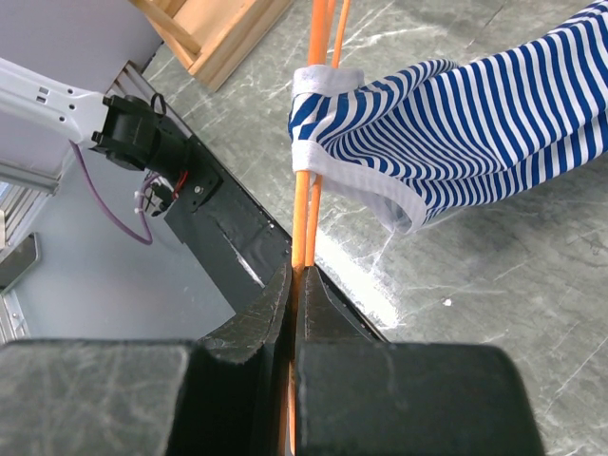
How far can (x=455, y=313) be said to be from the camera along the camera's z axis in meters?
0.371

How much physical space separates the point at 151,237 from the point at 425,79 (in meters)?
0.493

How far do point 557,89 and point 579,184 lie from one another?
11.6cm

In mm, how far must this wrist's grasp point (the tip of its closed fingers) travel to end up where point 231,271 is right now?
374

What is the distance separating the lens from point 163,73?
26.79 inches

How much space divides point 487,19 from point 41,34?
699 millimetres

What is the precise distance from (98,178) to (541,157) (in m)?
0.719

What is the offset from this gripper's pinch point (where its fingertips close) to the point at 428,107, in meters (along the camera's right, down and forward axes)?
(0.086, -0.100, 0.107)

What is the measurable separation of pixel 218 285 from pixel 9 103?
0.314 metres

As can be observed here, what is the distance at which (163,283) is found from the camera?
1.843 feet

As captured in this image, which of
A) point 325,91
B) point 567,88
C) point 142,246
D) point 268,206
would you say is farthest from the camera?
point 142,246

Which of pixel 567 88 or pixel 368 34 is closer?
pixel 567 88

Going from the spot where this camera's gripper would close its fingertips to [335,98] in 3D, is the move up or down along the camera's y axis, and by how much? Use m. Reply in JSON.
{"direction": "up", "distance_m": 0.073}

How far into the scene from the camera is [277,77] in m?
0.546

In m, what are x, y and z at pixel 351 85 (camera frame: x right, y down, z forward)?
(0.018, -0.063, 0.167)

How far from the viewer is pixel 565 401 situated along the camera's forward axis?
1.039ft

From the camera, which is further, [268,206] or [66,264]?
[66,264]

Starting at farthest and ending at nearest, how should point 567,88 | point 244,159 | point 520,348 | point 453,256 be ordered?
point 244,159, point 453,256, point 520,348, point 567,88

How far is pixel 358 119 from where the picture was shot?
0.170m

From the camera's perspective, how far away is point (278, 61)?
0.552m

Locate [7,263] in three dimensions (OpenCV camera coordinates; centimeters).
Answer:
(-63.9, 7.9, 77.5)

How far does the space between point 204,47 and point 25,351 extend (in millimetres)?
689

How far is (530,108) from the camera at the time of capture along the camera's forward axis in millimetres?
274

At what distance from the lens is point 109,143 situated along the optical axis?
464mm

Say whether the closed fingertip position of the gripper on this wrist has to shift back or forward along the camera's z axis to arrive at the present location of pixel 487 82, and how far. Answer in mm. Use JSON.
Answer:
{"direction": "forward", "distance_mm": 121}

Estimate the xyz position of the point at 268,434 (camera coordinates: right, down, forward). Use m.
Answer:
(-0.008, 0.039, 0.069)

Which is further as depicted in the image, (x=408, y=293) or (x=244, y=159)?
(x=244, y=159)
